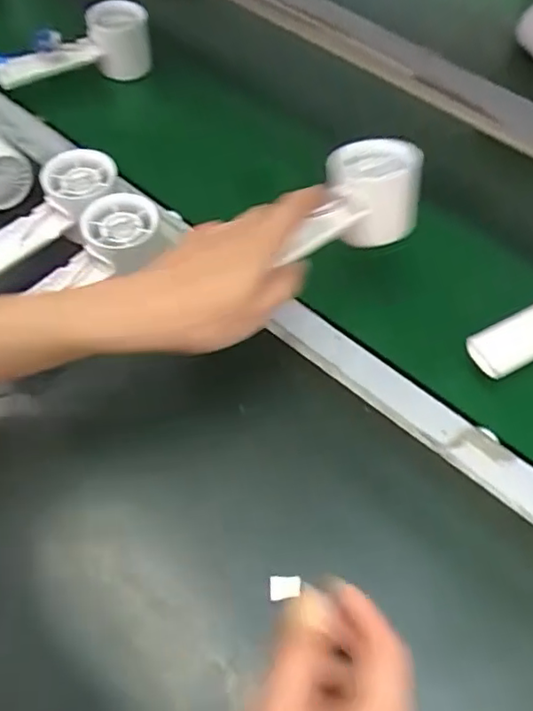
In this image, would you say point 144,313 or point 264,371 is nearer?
point 144,313

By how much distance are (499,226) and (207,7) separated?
474 mm

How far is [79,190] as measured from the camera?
1.588 ft

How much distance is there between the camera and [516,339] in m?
0.433

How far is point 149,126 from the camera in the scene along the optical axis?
0.717 metres

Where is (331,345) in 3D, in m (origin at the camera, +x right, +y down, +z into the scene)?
(0.050, -0.008, 0.456)

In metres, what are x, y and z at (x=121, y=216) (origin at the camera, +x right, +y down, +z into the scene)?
(-0.113, -0.107, 0.463)

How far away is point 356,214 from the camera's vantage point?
41.6 cm

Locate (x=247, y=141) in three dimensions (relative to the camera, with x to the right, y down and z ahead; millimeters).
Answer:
(-24, -274, 768)

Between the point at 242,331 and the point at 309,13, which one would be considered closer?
the point at 242,331

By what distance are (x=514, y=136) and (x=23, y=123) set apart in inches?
19.98

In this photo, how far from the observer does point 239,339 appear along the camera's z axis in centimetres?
36.8

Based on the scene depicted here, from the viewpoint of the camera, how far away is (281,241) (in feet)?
1.262

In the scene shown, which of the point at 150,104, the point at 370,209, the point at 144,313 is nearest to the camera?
the point at 144,313

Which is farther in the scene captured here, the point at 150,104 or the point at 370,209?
the point at 150,104

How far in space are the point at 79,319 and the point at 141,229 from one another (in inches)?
5.71

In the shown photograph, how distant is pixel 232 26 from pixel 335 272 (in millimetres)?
414

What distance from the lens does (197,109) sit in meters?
0.718

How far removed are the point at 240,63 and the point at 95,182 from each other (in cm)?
50.4

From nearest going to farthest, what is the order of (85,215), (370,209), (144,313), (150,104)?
(144,313) < (370,209) < (85,215) < (150,104)

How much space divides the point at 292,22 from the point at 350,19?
7.1 centimetres

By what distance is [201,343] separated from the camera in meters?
0.356

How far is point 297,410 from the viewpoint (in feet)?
1.492
